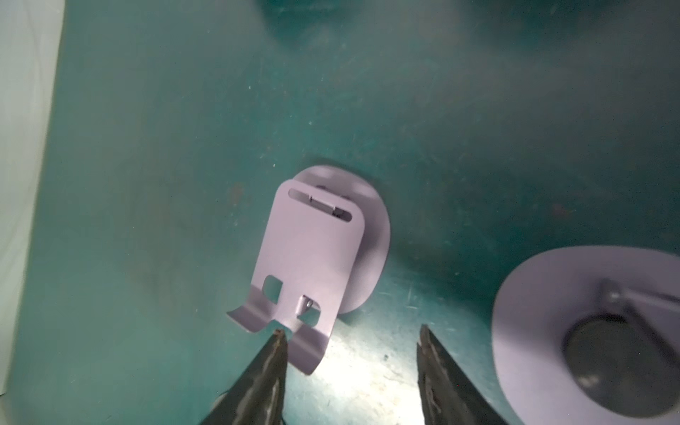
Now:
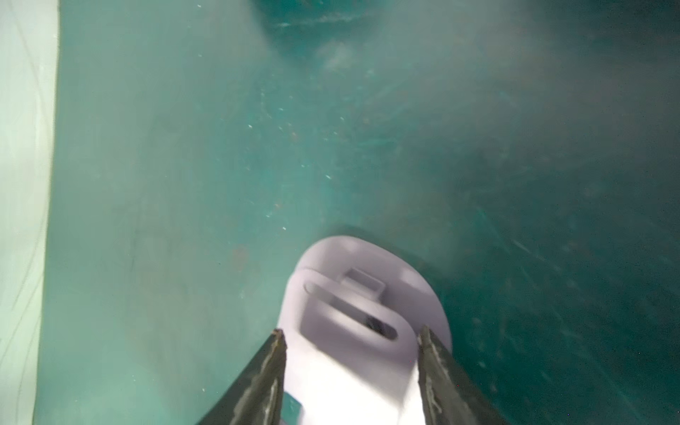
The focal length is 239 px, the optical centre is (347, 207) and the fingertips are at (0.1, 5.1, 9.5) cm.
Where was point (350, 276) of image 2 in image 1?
[322, 187]
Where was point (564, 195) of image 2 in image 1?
[460, 124]
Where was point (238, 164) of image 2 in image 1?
[237, 119]
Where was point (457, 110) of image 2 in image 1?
[400, 72]
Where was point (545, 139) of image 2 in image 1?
[452, 89]
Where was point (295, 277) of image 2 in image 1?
[281, 191]
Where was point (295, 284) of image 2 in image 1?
[281, 192]
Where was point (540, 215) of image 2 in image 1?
[447, 138]
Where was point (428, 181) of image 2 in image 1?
[379, 120]
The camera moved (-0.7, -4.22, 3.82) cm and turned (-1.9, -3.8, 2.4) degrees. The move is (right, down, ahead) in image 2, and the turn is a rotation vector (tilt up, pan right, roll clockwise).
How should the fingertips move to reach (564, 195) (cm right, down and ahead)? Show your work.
Match in image 1: (460, 124)
Lens distortion: small, but non-square pixels can throw off triangulation
Depth by eye ≈ 7.7 cm
Right of the camera = (x - centre x) × depth / focal length = (564 - 347) × 7.7 / 239 = 7.0 cm
Down from the camera = (y - centre y) × depth / focal length = (195 - 207) × 7.7 / 239 = -0.4 cm
From the fingertips = (right, down, depth) - fingertips = (7.0, -0.4, 7.7) - (0.1, 5.1, 9.5) = (6.9, -5.5, -1.8) cm
Between the fingers? no
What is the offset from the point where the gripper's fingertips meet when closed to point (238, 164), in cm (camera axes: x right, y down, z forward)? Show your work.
Match in image 1: (237, 119)
Lens distortion: small, but non-square pixels can throw off triangulation
Depth by eye ≈ 15.3 cm
Right of the camera ≈ -7.0 cm
Down from the camera ≈ -2.5 cm
From the fingertips = (right, down, depth) - fingertips = (-7.0, -2.5, 15.3) - (0.1, 5.1, 9.5) = (-7.1, -7.6, 5.8) cm
Between the fingers? no
